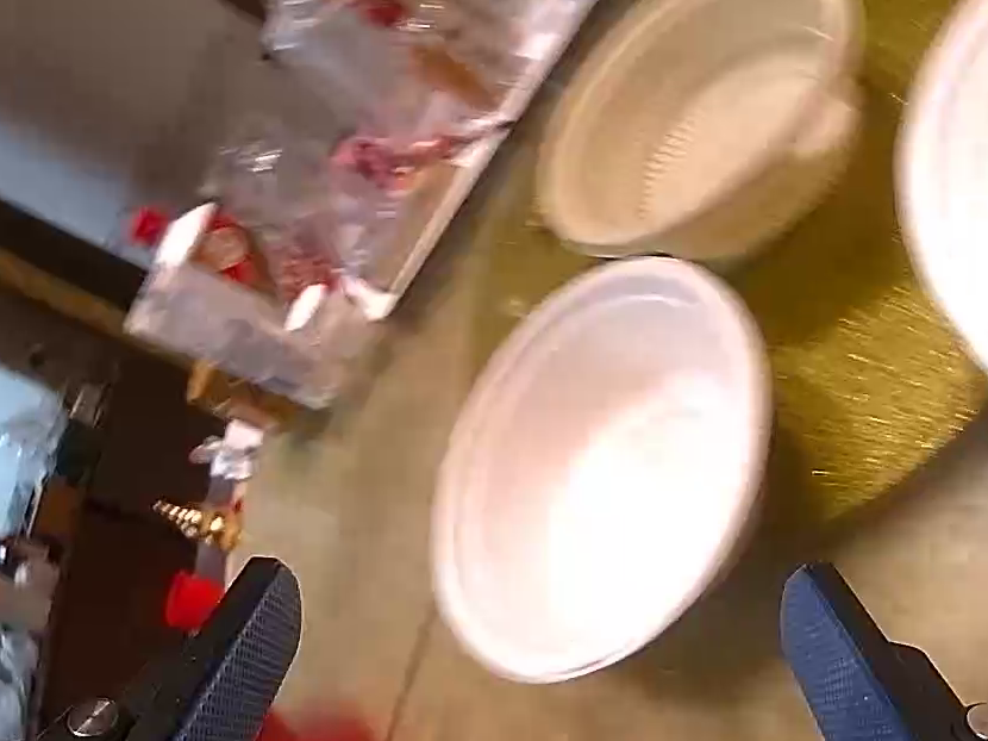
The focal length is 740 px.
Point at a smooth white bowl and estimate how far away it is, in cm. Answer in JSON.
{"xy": [598, 493], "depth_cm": 26.3}
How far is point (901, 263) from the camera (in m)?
0.215
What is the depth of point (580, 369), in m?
0.262
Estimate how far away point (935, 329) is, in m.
0.198
